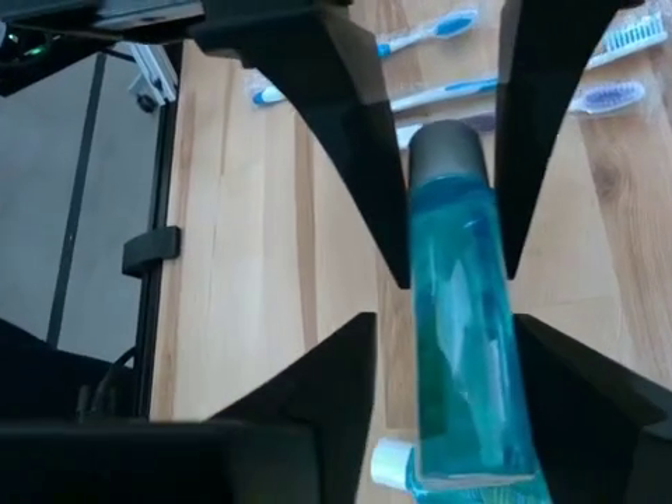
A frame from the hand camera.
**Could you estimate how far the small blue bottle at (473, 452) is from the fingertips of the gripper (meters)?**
about 0.032 m

